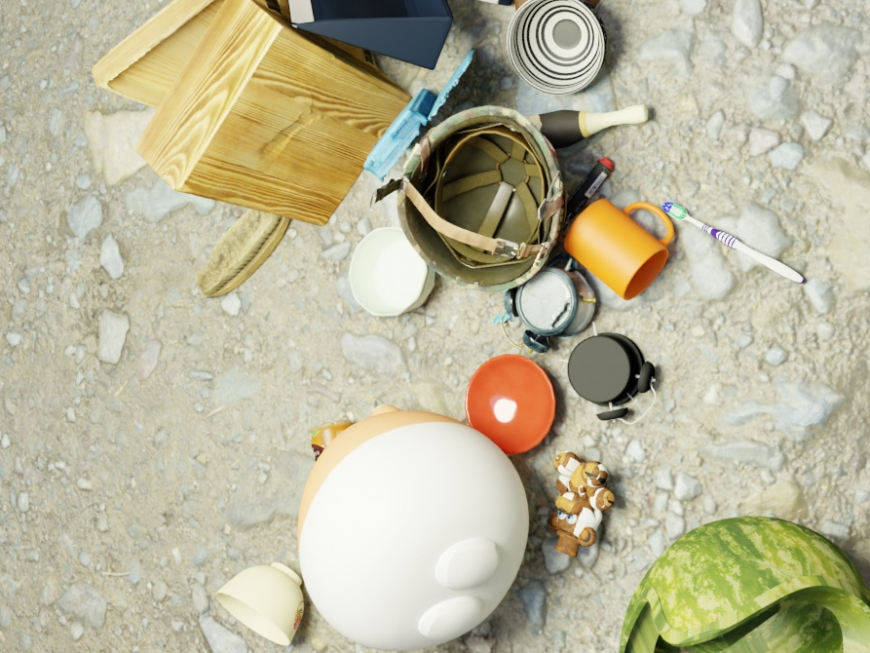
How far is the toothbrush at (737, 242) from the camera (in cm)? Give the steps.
Edges: (663, 204), (804, 283)
Actual span across the line of sight ≈ 18.5 cm
Apparent span = √((804 - 663)² + (283 - 204)²) = 162 px
Focal length ≈ 890 px
Distance from the camera = focal length × actual span / apparent span = 890 × 18.5 / 162 = 101.6 cm
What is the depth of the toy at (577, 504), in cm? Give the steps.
Edges: (581, 459), (571, 556)
Actual span across the line of sight ≈ 11.5 cm
Apparent span = √((581 - 571)² + (556 - 459)²) = 98 px
Distance from the camera = focal length × actual span / apparent span = 890 × 11.5 / 98 = 104.4 cm
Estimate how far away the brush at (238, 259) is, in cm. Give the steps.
Edges: (274, 214), (205, 296)
Actual span across the line of sight ≈ 15.4 cm
Apparent span = √((274 - 205)² + (296 - 214)²) = 107 px
Distance from the camera = focal length × actual span / apparent span = 890 × 15.4 / 107 = 128.1 cm
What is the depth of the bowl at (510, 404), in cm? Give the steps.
Edges: (509, 353), (509, 455)
Actual span across the line of sight ≈ 12.6 cm
Apparent span = 455 - 353 = 102 px
Distance from the camera = focal length × actual span / apparent span = 890 × 12.6 / 102 = 109.9 cm
